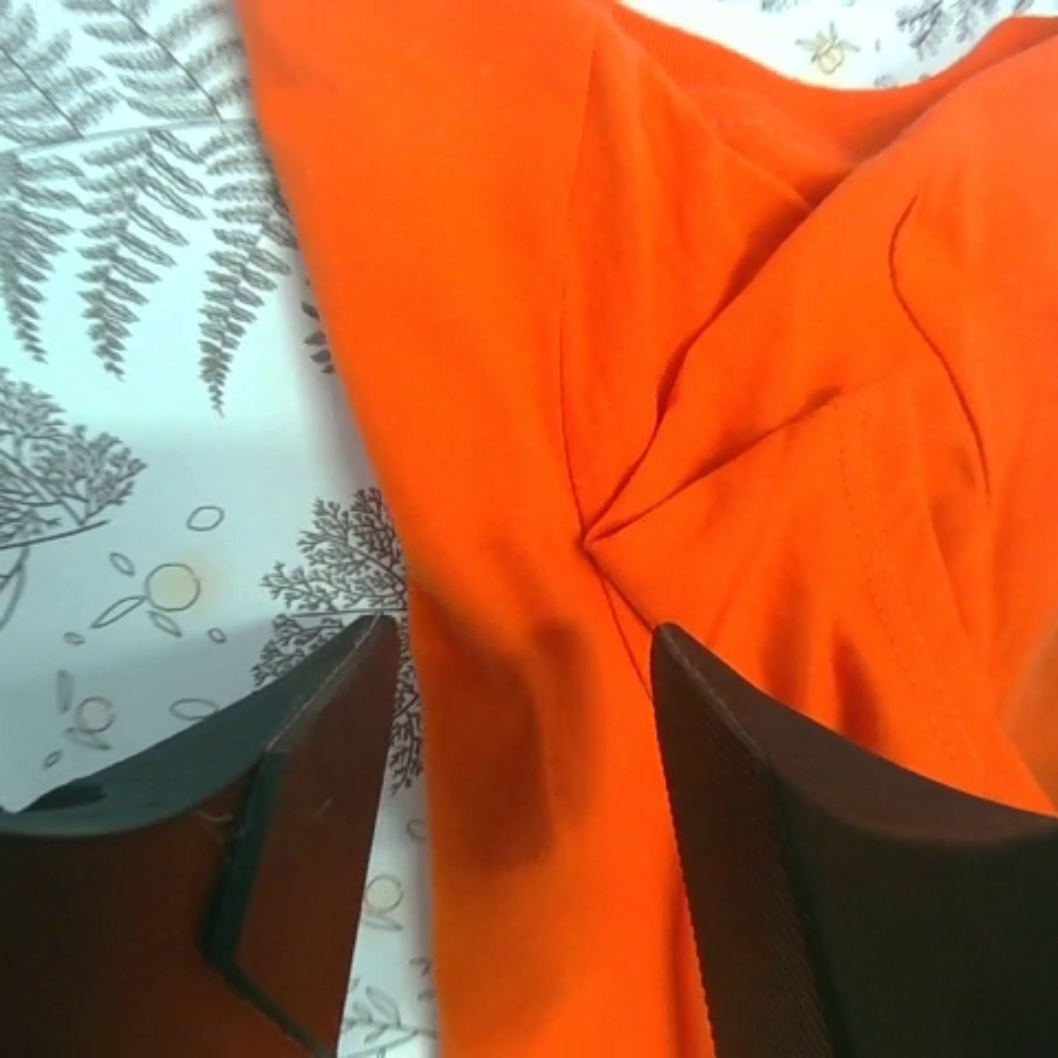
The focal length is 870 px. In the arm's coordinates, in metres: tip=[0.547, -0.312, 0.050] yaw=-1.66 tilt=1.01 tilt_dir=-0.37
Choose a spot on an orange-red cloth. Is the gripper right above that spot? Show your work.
Orange-red cloth: pixel (730, 351)
Going straight down, the gripper lands at: (480, 637)
Offset right in the image ≈ 0.053 m
Offset up in the image ≈ 0.060 m
Image right, in the arm's axes = (cos(yaw), sin(yaw)) = (cos(-1.66), sin(-1.66)) = (-0.089, -0.996)
Image up, in the arm's axes = (-sin(yaw), cos(yaw)) = (0.996, -0.089)
Move = offset right * image right + offset up * image up = 0.053 * (-0.089, -0.996) + 0.060 * (0.996, -0.089) = (0.055, -0.058) m
New position = tip + move = (0.547, -0.312) + (0.055, -0.058) = (0.602, -0.370) m
Distance to move = sqrt(0.055^2 + (-0.058)^2) = 0.080 m
Lined up (within 0.02 m)? 0.080 >= 0.02, so no
